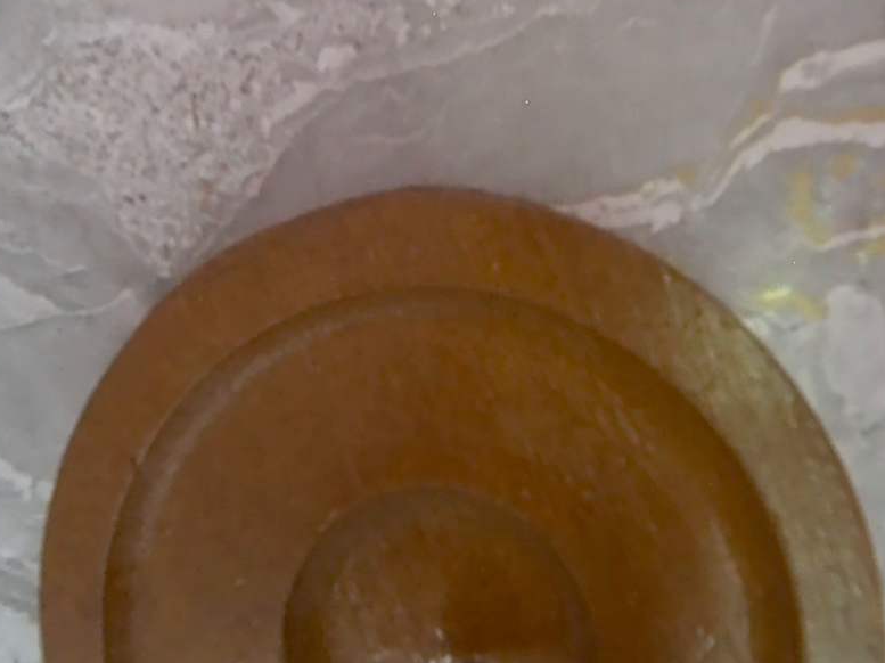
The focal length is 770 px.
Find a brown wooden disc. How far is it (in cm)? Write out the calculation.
Location: (443, 441)
Opposite edges: (42, 584), (877, 578)
Size in pixels = sqrt((877 - 42)^2 + (584 - 578)^2) = 835 px
True size: about 10.7 cm
Distance = focal length * true size / size in pixels = 770 * 10.7 / 835 = 9.9 cm
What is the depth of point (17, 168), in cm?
11.1
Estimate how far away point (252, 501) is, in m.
0.102
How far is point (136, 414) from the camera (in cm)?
10.1
